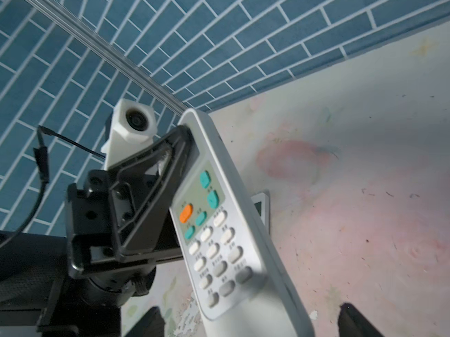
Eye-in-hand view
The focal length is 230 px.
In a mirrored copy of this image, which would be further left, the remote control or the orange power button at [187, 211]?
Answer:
the remote control
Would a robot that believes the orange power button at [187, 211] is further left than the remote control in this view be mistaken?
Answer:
no
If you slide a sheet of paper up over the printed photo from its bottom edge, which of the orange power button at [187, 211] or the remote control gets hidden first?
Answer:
the remote control
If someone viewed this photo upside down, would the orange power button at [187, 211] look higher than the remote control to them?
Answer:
no
